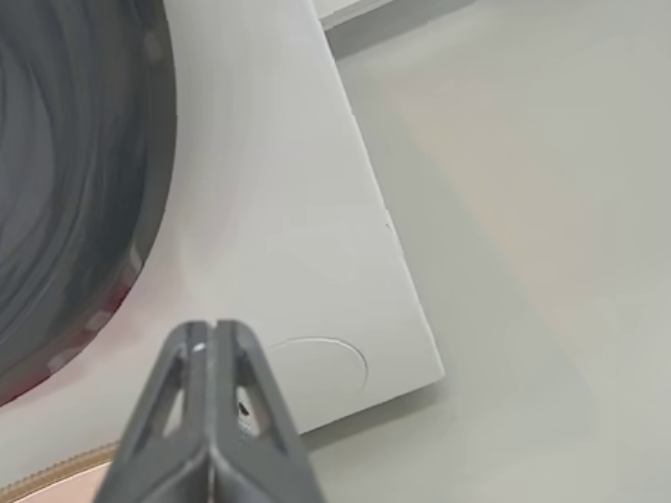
1. Please tell me whether the spot at pixel (329, 396) or the spot at pixel (78, 213) is farther from the camera. Return JSON.
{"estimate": "spot at pixel (329, 396)"}
2. What's the distance from my viewpoint to the spot at pixel (39, 126) in centimetres? Round it. Return JSON.
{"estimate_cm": 38}
3. Give the depth of the spot at pixel (388, 261) relative to the camera. Report lengths in centimetres. Round it. Return JSON.
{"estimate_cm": 52}
4. Where along the depth axis is the spot at pixel (574, 440), counting from the camera in centimetres? Round it. Return JSON.
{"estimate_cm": 58}
5. Determine the distance from the spot at pixel (78, 213) to the spot at pixel (329, 396). Report lengths in centimetres. Round it. Return JSON.
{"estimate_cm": 26}
6. How much distance lies between the spot at pixel (306, 278) and the spot at pixel (388, 261), point to point in centimetres? Round it. Return JSON.
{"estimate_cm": 6}
7. Depth reading at the spot at pixel (306, 278) in centimetres? Round it. Return JSON.
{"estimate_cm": 51}
